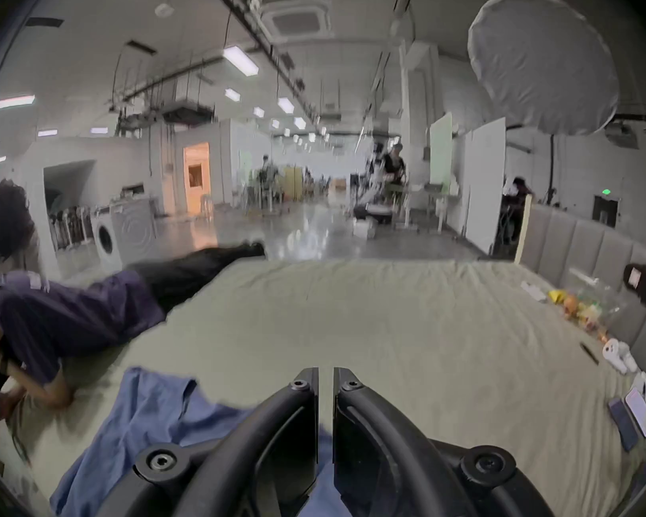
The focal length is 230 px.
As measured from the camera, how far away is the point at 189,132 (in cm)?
583.4

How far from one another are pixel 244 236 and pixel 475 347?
364.0 cm

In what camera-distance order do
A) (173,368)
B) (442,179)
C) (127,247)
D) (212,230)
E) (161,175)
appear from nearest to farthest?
(173,368)
(127,247)
(442,179)
(212,230)
(161,175)

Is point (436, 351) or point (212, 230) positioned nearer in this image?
point (436, 351)

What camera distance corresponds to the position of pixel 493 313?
562 millimetres

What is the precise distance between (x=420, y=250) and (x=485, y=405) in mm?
2624

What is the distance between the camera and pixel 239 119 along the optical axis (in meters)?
6.148

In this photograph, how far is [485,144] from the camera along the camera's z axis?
2.264 metres

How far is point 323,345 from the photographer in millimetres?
485

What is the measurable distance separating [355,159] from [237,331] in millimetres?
7194

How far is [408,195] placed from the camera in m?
3.838

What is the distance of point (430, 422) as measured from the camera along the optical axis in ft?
0.921

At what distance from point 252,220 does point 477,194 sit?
4296mm

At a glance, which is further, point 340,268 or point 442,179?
point 442,179

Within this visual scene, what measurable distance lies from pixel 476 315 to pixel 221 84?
7980 mm

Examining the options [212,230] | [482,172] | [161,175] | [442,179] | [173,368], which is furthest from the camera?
[161,175]

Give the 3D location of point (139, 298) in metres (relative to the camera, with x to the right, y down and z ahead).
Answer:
(-0.542, 0.109, 0.518)

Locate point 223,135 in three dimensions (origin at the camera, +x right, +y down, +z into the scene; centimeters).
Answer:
(-305.6, -382.3, 595.4)

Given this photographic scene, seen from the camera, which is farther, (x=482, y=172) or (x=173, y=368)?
(x=482, y=172)

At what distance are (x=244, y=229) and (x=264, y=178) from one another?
7.868 ft

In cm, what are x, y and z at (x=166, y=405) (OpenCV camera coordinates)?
(-28.7, 26.3, 28.8)

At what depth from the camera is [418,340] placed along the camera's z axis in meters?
0.488

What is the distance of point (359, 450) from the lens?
0.205 feet
